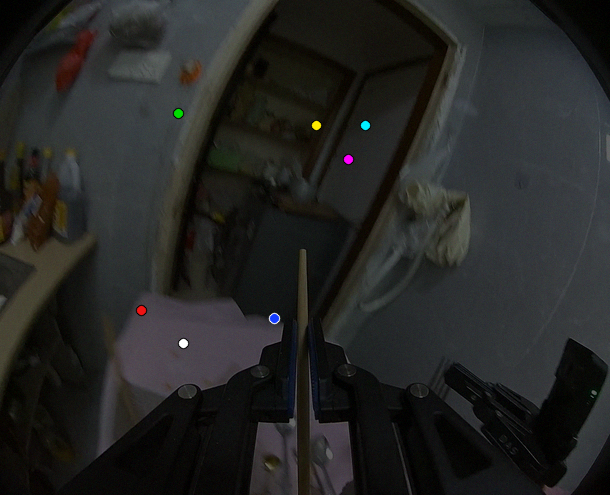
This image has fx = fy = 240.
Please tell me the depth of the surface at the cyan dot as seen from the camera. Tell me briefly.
131cm, roughly.

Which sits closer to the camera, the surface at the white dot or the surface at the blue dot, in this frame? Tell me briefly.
The surface at the white dot, it seems.

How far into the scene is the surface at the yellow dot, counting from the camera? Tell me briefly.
174cm from the camera.

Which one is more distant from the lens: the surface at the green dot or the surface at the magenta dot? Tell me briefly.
The surface at the magenta dot is the more distant one.

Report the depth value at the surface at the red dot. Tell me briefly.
It's 39cm away.

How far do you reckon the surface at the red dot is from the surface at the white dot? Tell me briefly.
They're about 12cm apart.

